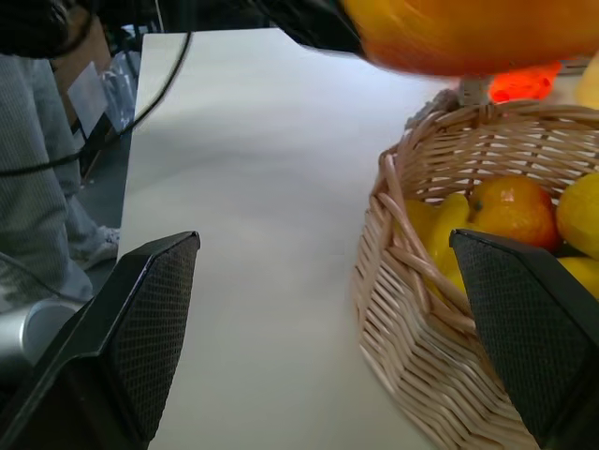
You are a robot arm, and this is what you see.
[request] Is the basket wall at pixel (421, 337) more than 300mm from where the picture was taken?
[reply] No
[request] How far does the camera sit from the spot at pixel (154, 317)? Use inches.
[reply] 2.8in
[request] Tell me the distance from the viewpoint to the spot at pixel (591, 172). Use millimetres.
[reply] 243mm
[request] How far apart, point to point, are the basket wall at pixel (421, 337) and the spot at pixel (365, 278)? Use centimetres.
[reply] 4.9cm
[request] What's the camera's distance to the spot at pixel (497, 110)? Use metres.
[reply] 0.231m
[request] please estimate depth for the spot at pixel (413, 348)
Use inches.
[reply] 6.3in
